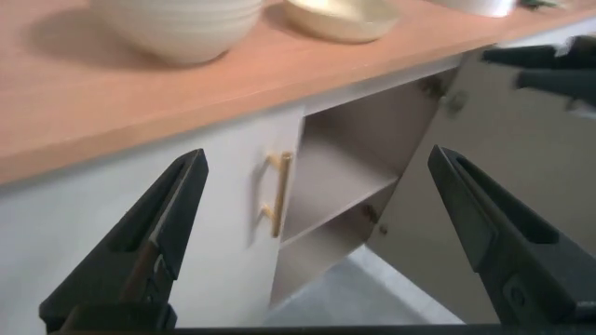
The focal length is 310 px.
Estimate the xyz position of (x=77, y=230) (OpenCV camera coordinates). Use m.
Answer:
(-0.155, 0.041, 0.210)

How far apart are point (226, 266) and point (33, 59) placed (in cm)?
30.9

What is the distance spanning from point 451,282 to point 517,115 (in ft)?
1.470

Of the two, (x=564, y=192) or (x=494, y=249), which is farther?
(x=564, y=192)

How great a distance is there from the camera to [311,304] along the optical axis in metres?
0.881

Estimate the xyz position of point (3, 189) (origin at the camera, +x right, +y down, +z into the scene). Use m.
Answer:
(-0.158, 0.010, 0.160)

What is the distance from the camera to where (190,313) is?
44.1 centimetres

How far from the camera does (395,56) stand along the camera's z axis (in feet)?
0.965

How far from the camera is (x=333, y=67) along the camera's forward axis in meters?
0.256

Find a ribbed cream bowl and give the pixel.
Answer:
(182,26)

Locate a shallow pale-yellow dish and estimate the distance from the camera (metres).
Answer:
(344, 19), 0.305 metres

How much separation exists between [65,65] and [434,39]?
0.365m

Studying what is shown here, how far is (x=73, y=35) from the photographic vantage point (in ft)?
0.745

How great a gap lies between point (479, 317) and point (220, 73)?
84.1 centimetres

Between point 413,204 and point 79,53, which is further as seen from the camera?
point 413,204

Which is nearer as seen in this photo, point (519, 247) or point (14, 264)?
point (519, 247)

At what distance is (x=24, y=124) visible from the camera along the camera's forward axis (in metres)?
0.143

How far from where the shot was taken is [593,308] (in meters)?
0.062

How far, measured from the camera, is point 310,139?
0.807m
